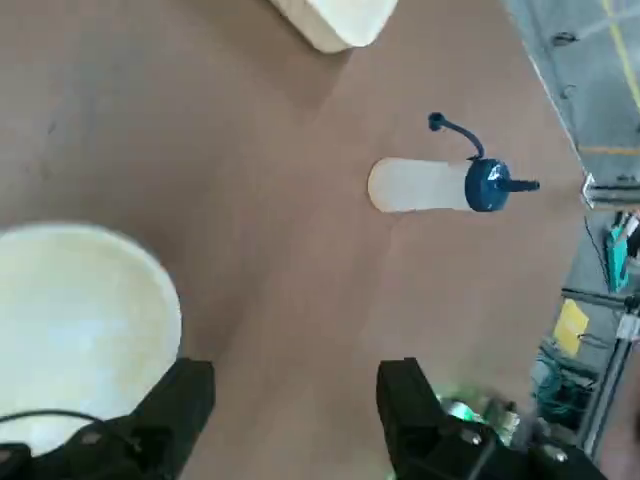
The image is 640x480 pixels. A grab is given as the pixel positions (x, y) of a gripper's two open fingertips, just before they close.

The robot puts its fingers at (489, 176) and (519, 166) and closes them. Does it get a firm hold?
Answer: Yes

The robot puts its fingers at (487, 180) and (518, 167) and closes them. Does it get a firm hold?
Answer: Yes

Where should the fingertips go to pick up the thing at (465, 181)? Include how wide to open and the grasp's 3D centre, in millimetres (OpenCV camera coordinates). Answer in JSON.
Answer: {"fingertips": [[503, 158], [503, 212]], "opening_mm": 50, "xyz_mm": [170, -55, 362]}

